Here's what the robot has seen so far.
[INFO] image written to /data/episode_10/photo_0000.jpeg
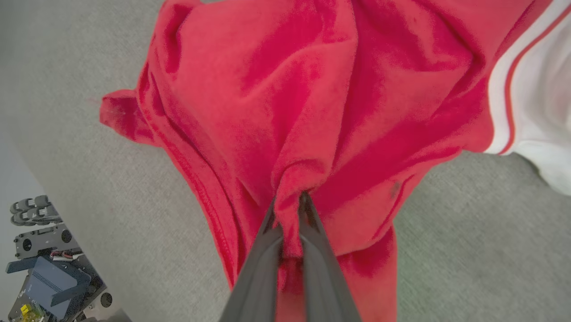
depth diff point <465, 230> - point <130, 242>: -3.5 cm
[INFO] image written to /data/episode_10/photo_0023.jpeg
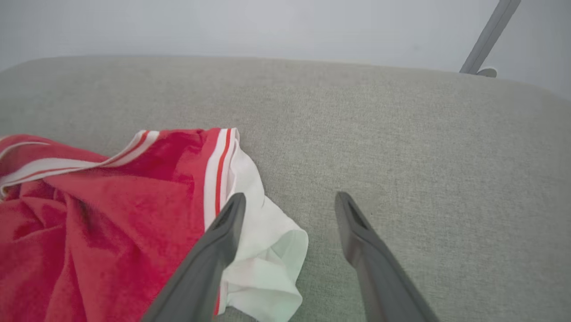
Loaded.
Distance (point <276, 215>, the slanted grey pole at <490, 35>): 56.5 cm
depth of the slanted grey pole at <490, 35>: 41.8 cm
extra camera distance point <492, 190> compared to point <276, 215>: 3.3 cm
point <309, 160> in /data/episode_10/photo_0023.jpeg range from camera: 22.2 cm
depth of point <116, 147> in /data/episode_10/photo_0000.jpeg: 17.1 cm
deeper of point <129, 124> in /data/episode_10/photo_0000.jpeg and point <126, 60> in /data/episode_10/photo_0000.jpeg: Point <126, 60> in /data/episode_10/photo_0000.jpeg
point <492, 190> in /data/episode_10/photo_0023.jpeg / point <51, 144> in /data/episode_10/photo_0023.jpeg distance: 41.0 cm
